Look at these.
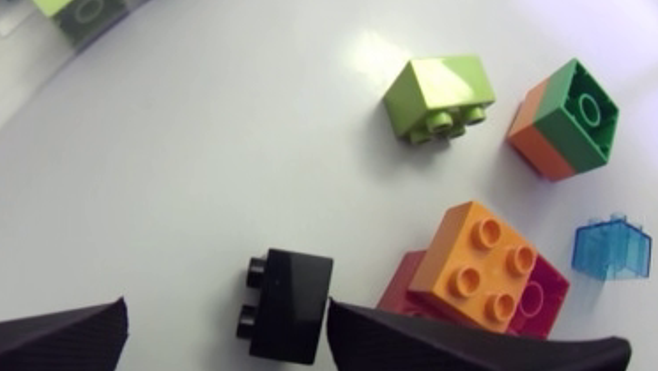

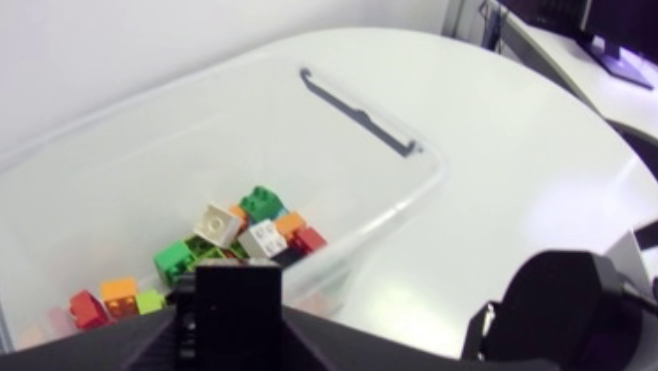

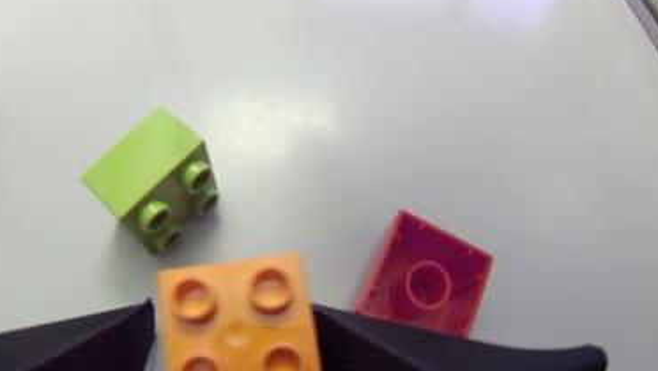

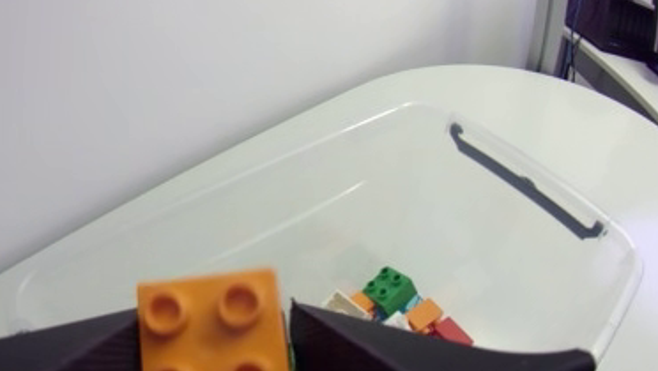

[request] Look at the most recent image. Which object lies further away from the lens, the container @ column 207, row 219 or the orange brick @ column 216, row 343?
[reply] The container.
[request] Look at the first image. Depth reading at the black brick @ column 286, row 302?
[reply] Roughly 10.2 cm.
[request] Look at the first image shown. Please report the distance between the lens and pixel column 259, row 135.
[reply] Roughly 14.9 cm.
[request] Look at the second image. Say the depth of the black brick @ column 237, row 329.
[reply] Roughly 8.8 cm.
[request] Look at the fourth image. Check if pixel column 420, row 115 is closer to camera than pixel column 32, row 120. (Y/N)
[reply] Y.
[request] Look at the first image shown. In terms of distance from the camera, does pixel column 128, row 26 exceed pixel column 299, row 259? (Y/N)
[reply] Y.
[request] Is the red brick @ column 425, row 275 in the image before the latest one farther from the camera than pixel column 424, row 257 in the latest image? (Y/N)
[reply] N.
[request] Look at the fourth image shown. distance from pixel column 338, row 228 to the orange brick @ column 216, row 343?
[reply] Roughly 18.5 cm.
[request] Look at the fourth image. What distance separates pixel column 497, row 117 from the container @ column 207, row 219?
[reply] Roughly 56.5 cm.
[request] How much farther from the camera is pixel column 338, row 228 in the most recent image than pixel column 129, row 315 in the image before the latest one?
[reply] 18.9 cm.
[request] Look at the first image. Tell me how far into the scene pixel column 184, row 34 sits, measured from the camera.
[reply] Roughly 15.2 cm.
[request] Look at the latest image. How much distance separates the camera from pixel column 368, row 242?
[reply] Roughly 29.6 cm.
